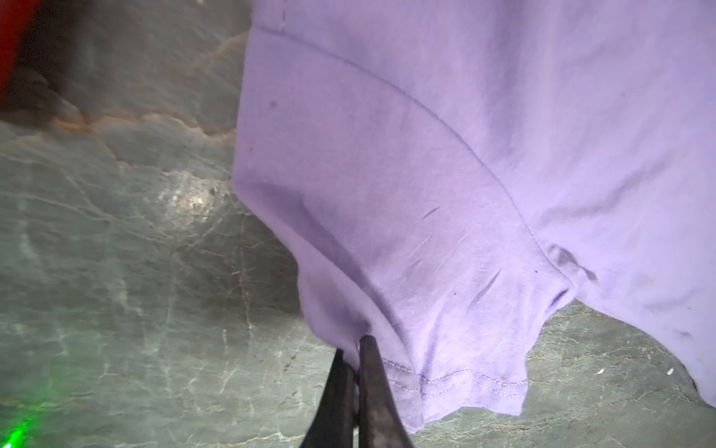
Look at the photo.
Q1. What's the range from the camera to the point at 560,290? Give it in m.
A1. The camera is 0.129 meters from the point at 560,290.

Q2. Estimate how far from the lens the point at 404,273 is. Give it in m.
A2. The camera is 0.108 meters from the point at 404,273.

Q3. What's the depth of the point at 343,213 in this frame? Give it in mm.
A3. Around 94 millimeters.

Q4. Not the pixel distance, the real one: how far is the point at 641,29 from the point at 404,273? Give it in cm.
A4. Around 12.8 centimeters.

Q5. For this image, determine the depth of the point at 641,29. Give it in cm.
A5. Roughly 9.6 centimeters from the viewpoint.

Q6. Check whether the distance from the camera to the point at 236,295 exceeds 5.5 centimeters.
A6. Yes.

